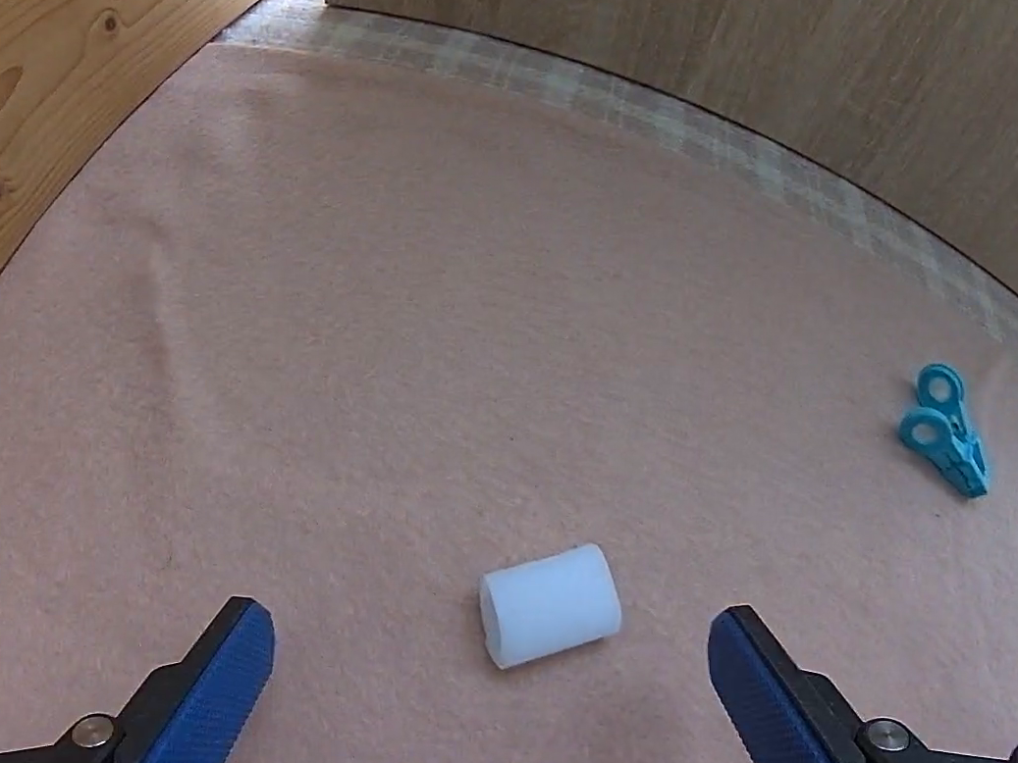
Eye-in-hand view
If the blue clip @ column 937, row 429 is dragged toward the white cylinder @ column 562, row 601, which side of the blue clip @ column 937, row 429 trails, left or right?
A: left B: right
B: right
Suppose I mirror this picture across its vertical axis. Would the blue clip @ column 937, row 429 then appear on the left or right?
A: left B: right
A: left
To push the pink cloth @ column 343, row 340 off the nearer of the photo's left and right edges, which side of it do I poke, right or left?
A: left B: right
B: right
To push the pink cloth @ column 343, row 340 off the nearer of the photo's left and right edges, which side of it do I poke, right or left?
A: right B: left
A: right
